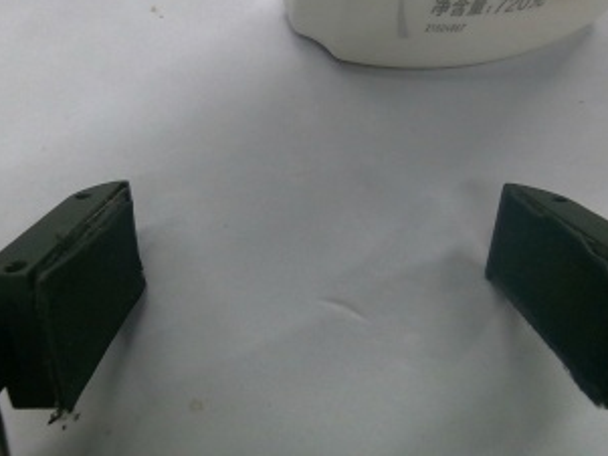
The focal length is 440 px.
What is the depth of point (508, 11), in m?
0.109
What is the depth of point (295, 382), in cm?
9.4
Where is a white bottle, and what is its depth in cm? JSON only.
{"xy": [398, 19], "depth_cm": 10.9}
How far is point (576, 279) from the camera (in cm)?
7.1
